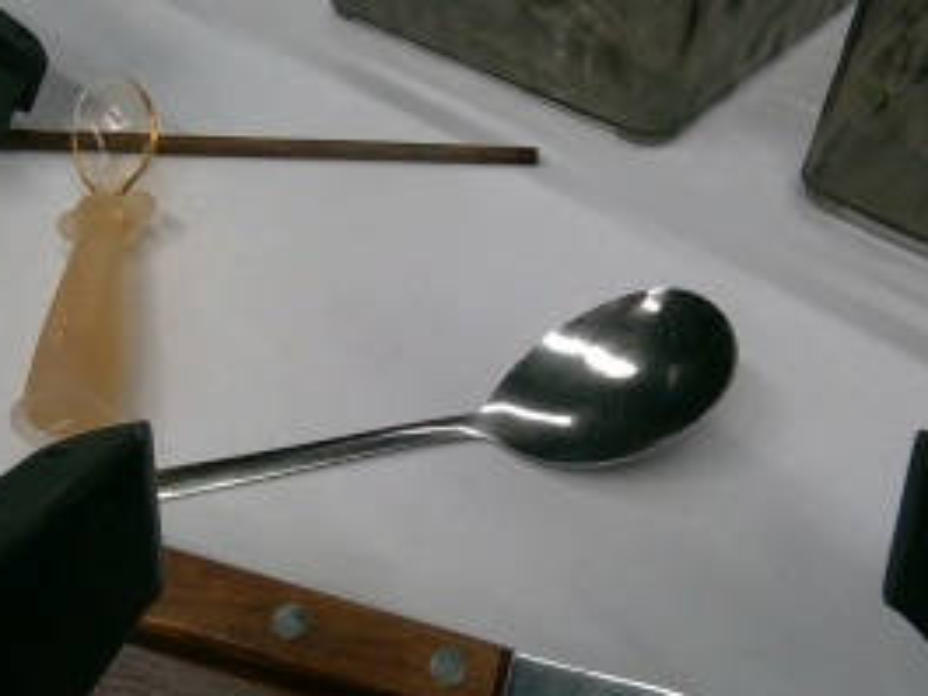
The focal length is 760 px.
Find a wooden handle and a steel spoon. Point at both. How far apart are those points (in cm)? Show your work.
Wooden handle: pixel (229, 613), depth ≈ 12.7 cm
Steel spoon: pixel (621, 375), depth ≈ 14.3 cm
Gap across the image ≈ 8.0 cm
Depth gap = 14.3 - 12.7 = 1.6 cm
Straight-line distance = sqrt(gap across the image^2 + depth gap^2) = sqrt(8.0^2 + 1.6^2) = 8.2 cm
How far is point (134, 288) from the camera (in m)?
0.197
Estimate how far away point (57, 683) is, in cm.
6.9
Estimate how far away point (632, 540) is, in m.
0.140
